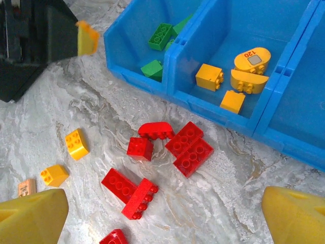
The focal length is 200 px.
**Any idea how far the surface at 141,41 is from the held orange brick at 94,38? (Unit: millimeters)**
About 175 millimeters.

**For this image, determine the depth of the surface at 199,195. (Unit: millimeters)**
About 316 millimeters.

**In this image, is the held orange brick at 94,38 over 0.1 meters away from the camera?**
Yes.

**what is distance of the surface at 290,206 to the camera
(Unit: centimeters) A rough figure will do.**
About 7 centimeters.

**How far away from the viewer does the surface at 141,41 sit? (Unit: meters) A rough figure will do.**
About 0.44 meters.

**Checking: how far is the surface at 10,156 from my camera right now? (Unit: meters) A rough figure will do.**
About 0.45 meters.

